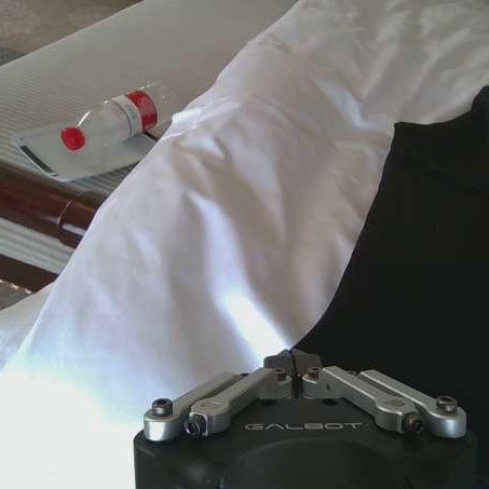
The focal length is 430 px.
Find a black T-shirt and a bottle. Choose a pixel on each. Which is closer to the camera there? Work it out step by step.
Black T-shirt: at (481, 281), depth ≈ 39.4 cm
Bottle: at (116, 118), depth ≈ 65.0 cm
Depths: 39.4 < 65.0
Answer: black T-shirt
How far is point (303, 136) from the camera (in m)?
0.460
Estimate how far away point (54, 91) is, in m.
0.757
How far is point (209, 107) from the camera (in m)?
0.449
